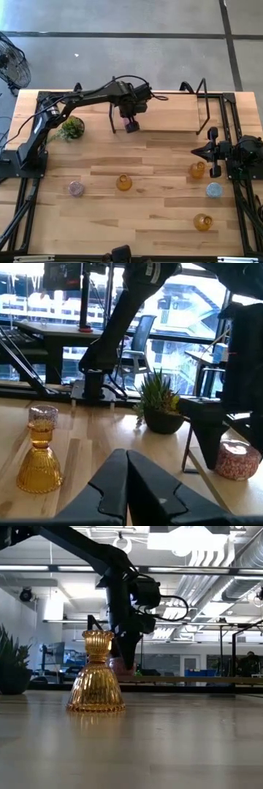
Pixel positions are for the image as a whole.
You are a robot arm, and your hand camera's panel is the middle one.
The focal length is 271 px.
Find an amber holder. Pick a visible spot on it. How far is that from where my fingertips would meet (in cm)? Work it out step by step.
Where the fingertips would meet: at (129, 459), depth ≈ 10.9 cm
Amber holder: at (39, 463), depth ≈ 38.5 cm
Forward = object depth − fingertip depth = 38.5 − 10.9 = 27.6 cm
Right of the fingertips ≈ -10.1 cm
Down from the fingertips ≈ 5.2 cm
Straight-line distance = √(forward² + right² + down²) = √(27.6² + (-10.1)² + 5.2²) = 29.8 cm
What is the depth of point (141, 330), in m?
3.41
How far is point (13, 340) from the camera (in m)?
1.16
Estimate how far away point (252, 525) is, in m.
0.04
